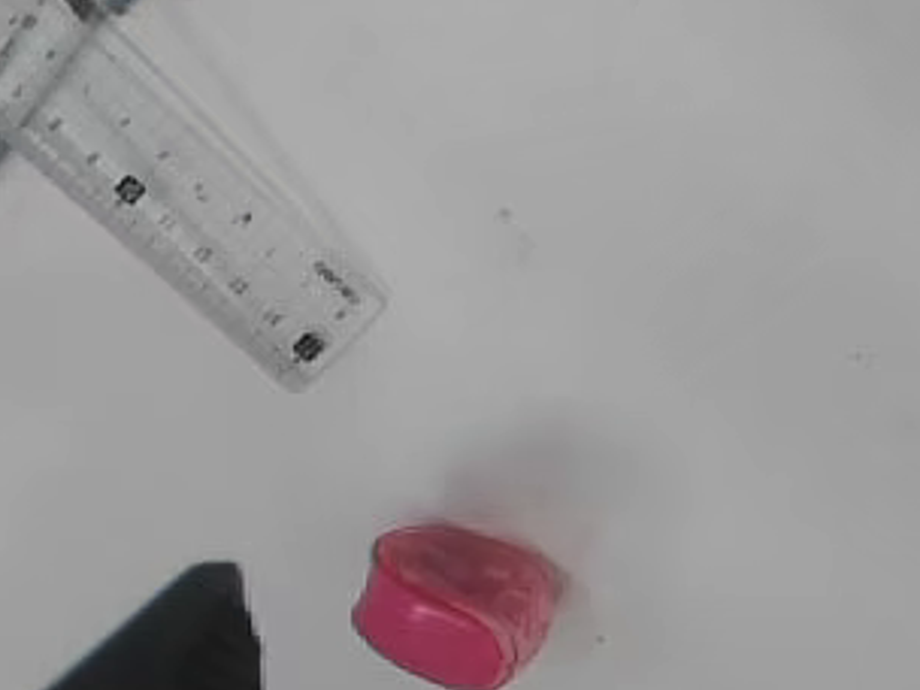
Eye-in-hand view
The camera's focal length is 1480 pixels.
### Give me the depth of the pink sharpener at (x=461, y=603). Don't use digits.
Thirty centimetres.

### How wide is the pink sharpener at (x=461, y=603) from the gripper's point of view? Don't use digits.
Four centimetres.

